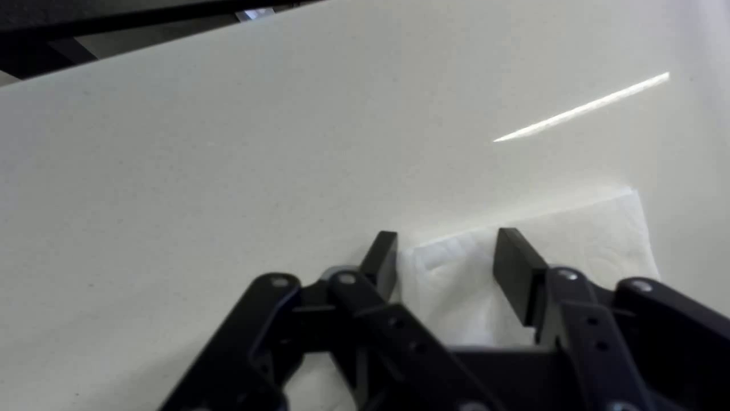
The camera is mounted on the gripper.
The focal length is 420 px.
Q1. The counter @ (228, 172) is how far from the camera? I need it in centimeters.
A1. around 14.8 centimeters

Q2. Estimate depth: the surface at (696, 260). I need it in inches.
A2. around 8.3 inches

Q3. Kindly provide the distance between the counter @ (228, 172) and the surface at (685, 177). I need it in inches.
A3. around 8.5 inches

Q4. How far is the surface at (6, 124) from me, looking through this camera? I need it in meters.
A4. around 0.128 meters

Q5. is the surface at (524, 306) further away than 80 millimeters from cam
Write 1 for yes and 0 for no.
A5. 1

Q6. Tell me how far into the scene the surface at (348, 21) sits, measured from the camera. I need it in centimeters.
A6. around 15.8 centimeters

